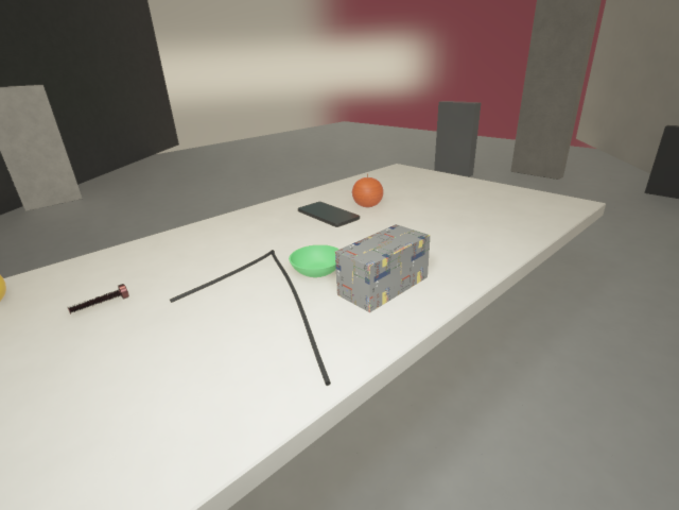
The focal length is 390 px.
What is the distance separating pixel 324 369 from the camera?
0.431 m

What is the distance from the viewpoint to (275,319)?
0.529 meters

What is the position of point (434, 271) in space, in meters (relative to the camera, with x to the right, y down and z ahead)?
(0.152, 0.026, 0.628)

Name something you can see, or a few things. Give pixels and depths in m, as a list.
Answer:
- phone [329, 214]: 0.859 m
- bowl [314, 260]: 0.665 m
- bolt [103, 299]: 0.571 m

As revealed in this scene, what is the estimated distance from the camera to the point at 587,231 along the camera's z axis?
2227 millimetres

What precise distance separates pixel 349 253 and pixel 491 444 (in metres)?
0.812

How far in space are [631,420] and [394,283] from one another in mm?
1001

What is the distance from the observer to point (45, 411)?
0.402 meters

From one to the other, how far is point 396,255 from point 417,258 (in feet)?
0.178

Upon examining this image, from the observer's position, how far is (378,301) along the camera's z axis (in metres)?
0.537

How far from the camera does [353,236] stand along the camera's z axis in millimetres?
766

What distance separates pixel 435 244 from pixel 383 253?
0.721 ft

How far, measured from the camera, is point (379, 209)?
2.931ft

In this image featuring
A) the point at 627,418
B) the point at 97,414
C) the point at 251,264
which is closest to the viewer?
the point at 97,414

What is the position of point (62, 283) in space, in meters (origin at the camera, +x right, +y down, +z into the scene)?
(-0.455, 0.046, 0.645)

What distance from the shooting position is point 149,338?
1.652 feet

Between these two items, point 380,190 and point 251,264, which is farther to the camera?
point 380,190
